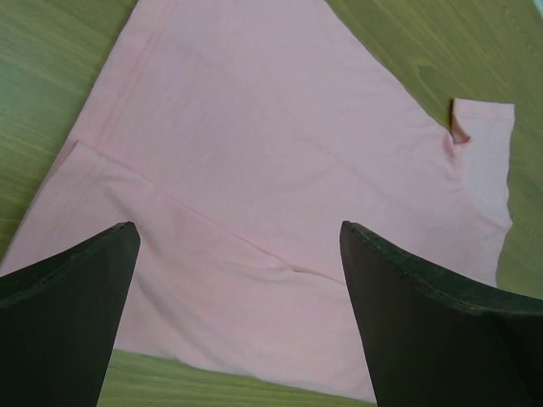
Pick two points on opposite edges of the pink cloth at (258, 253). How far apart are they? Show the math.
Physical span ≈ 32.7 cm
Edges: (199, 366), (365, 49)
Apparent span = √((365 − 199)² + (366 − 49)²) = 358 px
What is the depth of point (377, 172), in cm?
39.6
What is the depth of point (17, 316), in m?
0.076
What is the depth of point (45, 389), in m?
0.086
